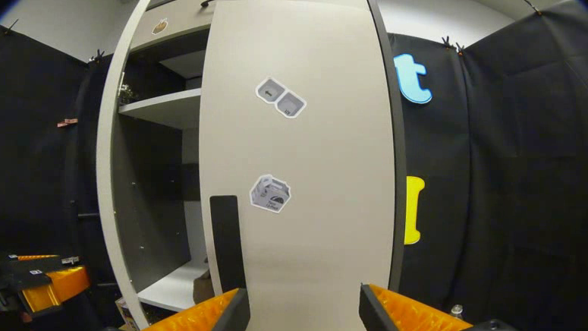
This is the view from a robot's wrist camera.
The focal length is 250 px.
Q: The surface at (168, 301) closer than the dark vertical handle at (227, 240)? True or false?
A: false
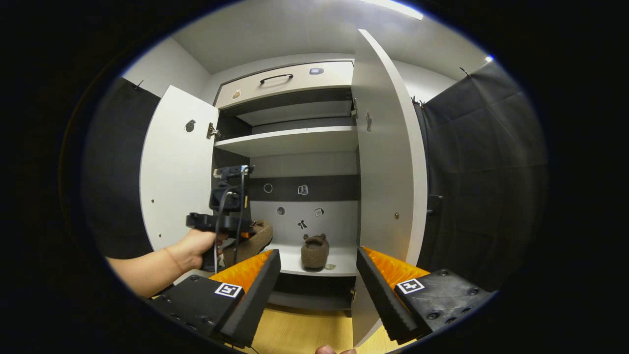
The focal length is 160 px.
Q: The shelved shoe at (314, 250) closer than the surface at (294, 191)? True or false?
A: true
